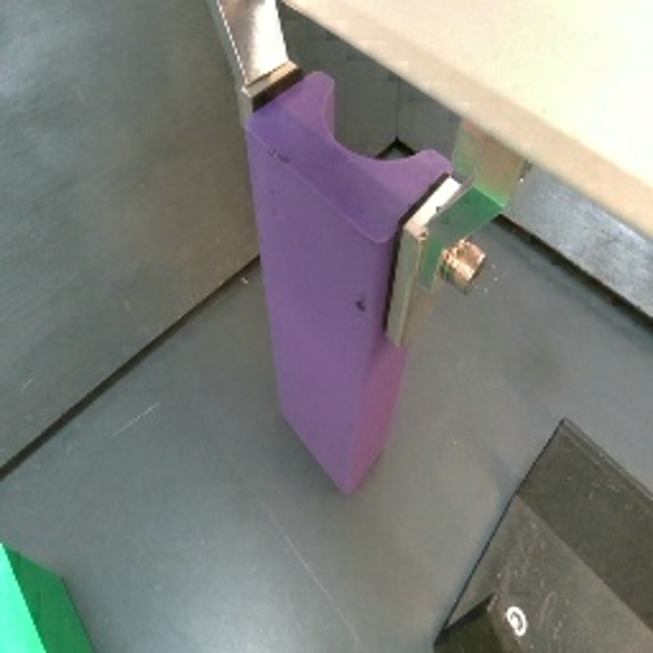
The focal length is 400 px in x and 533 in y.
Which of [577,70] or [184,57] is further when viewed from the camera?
[184,57]

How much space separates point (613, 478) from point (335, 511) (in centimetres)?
14.0

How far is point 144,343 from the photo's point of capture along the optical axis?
0.258 metres

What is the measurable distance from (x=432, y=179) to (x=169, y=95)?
0.214 meters

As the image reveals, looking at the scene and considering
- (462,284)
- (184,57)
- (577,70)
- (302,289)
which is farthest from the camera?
(184,57)

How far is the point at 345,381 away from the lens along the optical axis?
157mm

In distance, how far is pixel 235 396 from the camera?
9.97 inches

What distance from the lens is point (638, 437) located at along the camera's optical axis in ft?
0.789

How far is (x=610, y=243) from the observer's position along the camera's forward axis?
282mm

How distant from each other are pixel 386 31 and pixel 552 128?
35 mm

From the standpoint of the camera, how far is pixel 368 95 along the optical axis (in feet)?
1.139

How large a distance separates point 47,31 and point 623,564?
0.374 meters

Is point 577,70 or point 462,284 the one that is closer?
point 577,70

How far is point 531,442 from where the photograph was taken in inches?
9.41

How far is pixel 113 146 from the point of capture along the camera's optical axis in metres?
0.246

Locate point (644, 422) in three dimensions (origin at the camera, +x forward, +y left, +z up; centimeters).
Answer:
(24.5, -20.2, -4.5)

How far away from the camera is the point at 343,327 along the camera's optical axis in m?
0.138

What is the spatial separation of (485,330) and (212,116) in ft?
0.728

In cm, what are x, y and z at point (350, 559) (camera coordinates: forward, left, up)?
(20.9, -1.7, -9.2)

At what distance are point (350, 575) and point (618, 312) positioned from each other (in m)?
0.239

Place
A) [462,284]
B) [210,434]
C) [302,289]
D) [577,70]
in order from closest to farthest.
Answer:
[577,70]
[462,284]
[302,289]
[210,434]

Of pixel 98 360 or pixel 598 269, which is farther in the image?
pixel 598 269

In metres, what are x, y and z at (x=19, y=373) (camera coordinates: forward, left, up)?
(0.225, 0.171, -0.020)
